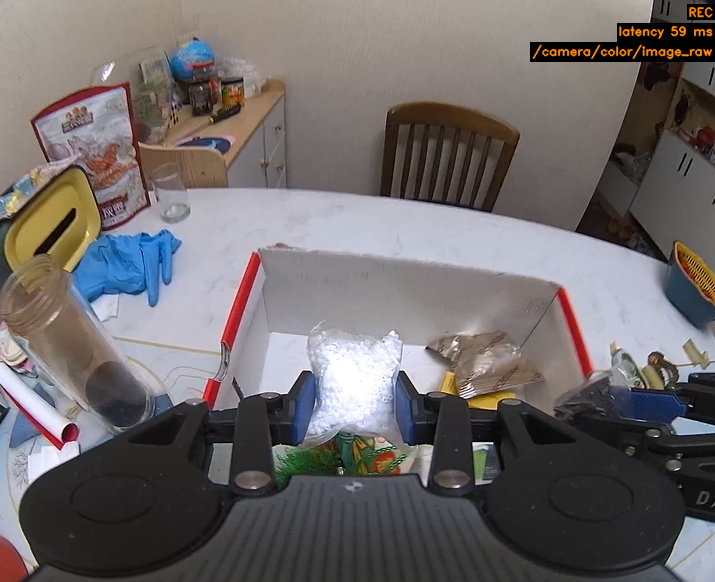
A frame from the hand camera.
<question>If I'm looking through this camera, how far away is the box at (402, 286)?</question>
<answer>The estimated depth of the box at (402, 286) from the camera is 296 mm.</answer>
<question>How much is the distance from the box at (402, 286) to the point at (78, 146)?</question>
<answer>The distance of the box at (402, 286) from the point at (78, 146) is about 490 mm.</answer>
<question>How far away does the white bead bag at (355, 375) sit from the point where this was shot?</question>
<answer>The distance from the camera to the white bead bag at (355, 375) is 150 mm.</answer>
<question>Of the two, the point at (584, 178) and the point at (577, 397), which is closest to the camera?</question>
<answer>The point at (584, 178) and the point at (577, 397) differ in depth, and the closer of them is the point at (577, 397).</answer>
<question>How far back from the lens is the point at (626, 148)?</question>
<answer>The camera is separated from the point at (626, 148) by 2108 mm.</answer>
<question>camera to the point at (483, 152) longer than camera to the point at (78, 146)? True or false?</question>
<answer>true</answer>
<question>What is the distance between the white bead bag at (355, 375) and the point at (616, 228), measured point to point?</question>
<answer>The direct distance between the white bead bag at (355, 375) and the point at (616, 228) works out to 2861 mm.</answer>
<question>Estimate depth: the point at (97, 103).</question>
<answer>The point at (97, 103) appears at a camera distance of 315 mm.</answer>
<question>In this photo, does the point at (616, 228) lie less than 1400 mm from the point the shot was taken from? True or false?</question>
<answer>false</answer>
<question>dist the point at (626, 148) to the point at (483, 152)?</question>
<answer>The direct distance between the point at (626, 148) and the point at (483, 152) works out to 2348 mm.</answer>
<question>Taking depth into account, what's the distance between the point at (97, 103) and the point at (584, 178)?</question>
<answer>distance from the point at (97, 103) to the point at (584, 178) is roughly 1557 mm</answer>
